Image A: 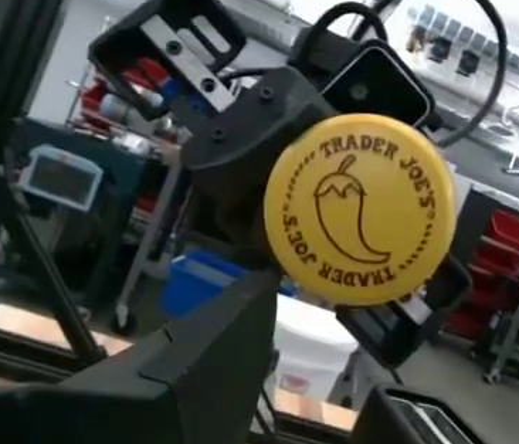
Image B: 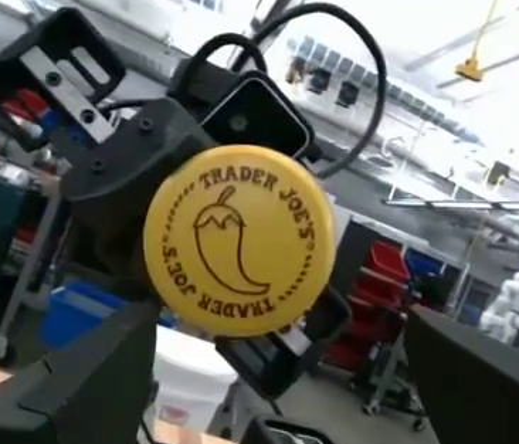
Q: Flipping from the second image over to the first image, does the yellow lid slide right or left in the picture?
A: right
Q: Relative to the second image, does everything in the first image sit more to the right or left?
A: right
